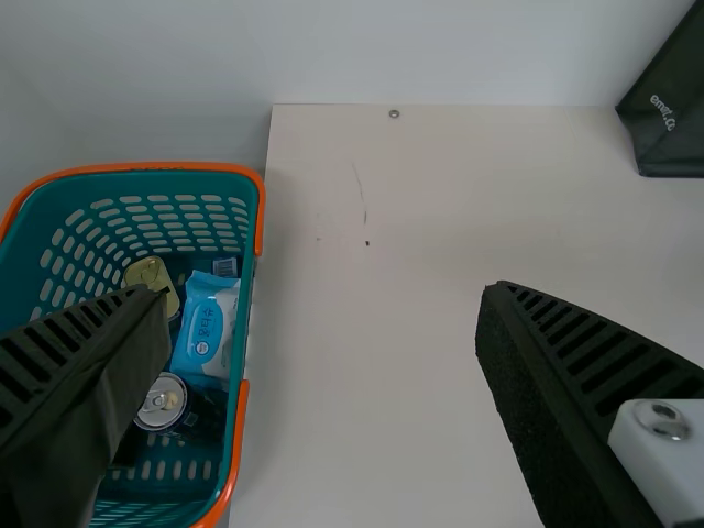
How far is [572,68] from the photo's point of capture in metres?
0.546

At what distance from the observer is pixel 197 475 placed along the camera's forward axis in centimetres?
51.1

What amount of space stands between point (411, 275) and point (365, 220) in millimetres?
88

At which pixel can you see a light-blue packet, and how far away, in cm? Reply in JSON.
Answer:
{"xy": [206, 330], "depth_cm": 53.2}

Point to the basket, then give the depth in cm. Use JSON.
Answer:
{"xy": [239, 343], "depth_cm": 37.9}

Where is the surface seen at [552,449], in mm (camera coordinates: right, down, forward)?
(35, 34, 74)

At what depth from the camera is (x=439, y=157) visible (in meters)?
0.556

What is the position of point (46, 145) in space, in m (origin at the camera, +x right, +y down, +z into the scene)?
(-0.437, -0.160, 0.608)

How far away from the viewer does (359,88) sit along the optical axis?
1.876 ft

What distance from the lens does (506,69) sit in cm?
54.8

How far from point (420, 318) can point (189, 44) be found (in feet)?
1.382

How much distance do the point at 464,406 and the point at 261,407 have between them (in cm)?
19.9

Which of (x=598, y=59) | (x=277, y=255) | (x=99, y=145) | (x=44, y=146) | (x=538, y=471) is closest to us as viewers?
(x=538, y=471)

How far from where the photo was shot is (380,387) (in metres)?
0.427

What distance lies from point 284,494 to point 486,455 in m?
0.190

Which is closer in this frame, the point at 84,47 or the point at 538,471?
the point at 538,471

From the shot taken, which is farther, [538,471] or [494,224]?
[494,224]

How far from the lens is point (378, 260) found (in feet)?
1.609

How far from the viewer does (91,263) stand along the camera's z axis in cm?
54.3
